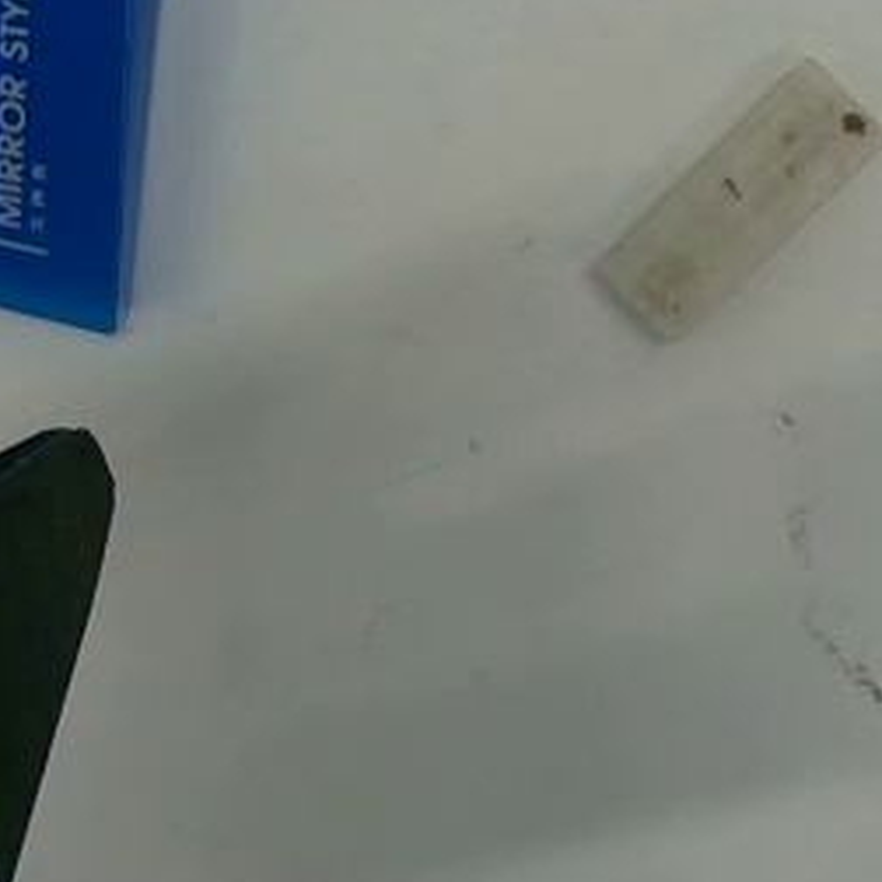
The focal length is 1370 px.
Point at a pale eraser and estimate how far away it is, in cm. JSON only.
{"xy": [799, 148], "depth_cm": 23.7}
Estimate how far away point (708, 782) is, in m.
0.272
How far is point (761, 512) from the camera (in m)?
0.261
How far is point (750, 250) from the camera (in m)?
0.244
